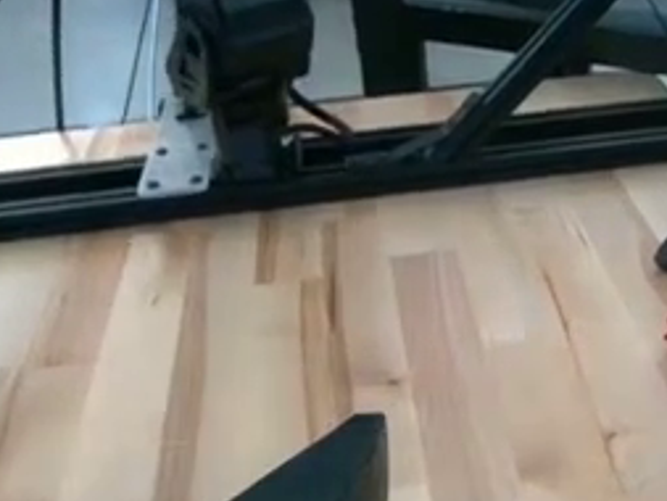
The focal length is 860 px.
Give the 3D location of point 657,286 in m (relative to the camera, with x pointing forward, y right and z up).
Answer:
(0.501, 0.199, -0.021)

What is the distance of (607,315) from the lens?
1.591 feet

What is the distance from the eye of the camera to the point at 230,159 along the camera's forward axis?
2.063 ft

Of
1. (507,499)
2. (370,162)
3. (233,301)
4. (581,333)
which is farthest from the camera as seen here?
(370,162)

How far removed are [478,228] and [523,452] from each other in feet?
0.692

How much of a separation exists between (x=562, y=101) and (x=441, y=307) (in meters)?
0.300

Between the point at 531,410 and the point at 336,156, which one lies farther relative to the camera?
the point at 336,156

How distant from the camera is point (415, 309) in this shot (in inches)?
20.19

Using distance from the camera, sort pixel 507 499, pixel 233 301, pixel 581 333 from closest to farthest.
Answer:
pixel 507 499, pixel 581 333, pixel 233 301

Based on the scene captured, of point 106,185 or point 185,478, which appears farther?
point 106,185

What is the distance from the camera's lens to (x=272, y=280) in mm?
560

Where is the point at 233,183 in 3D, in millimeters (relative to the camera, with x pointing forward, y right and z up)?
(637, -69, 47)

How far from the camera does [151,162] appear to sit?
664 mm

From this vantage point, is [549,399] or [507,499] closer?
[507,499]

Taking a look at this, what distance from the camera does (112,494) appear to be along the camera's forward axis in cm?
42.3

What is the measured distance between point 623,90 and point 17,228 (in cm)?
50.0

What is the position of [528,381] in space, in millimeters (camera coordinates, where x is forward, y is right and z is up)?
(446, 105, -70)

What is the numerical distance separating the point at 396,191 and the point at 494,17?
0.837 ft

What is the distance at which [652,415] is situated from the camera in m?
0.412

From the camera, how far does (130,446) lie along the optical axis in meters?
0.448

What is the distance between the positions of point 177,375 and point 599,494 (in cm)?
24.2

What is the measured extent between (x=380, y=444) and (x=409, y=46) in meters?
0.833

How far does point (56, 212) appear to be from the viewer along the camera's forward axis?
63.9 cm
